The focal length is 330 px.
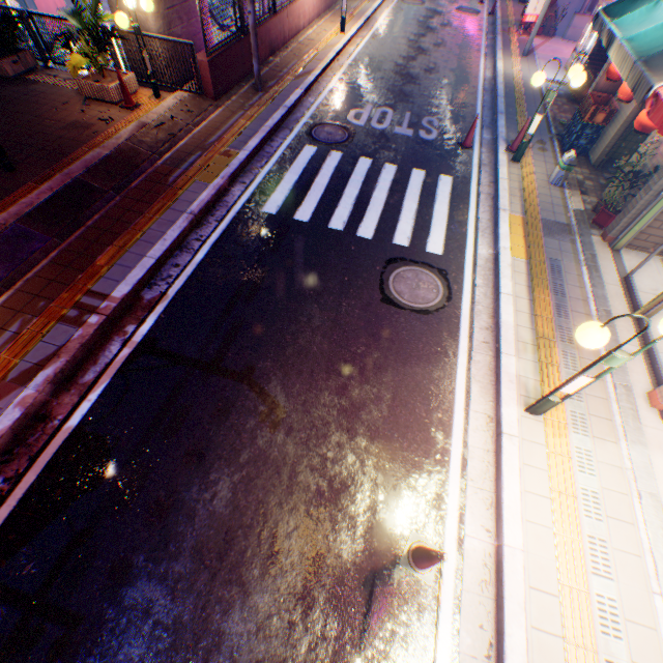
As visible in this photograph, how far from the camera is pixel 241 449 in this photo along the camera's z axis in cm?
448

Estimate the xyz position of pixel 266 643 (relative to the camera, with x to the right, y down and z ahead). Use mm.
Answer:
(-665, 3209, 3406)

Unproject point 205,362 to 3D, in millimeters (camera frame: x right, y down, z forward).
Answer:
(-1967, 478, 5180)

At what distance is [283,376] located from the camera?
16.8ft

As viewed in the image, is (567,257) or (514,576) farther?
(567,257)

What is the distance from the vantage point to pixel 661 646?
11.3 ft

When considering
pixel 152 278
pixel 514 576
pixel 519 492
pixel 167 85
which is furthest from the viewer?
pixel 167 85

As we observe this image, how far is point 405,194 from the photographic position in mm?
8188

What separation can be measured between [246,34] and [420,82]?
6.39 meters

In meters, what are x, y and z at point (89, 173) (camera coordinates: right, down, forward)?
(-5.13, -3.35, 7.03)

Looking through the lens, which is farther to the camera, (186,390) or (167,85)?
(167,85)

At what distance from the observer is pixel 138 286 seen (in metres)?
5.77

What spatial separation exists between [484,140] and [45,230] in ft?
37.5

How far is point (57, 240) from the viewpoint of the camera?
6.09m

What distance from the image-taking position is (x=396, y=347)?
559 cm

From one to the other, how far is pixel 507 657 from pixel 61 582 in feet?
15.4

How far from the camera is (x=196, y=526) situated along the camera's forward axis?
12.9ft

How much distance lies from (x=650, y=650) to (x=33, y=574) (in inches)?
258

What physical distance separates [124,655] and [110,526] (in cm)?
122

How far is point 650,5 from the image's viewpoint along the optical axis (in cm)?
696

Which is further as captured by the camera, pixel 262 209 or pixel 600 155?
pixel 600 155

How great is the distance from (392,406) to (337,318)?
1.80 m

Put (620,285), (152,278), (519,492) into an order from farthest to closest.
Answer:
(620,285) > (152,278) > (519,492)
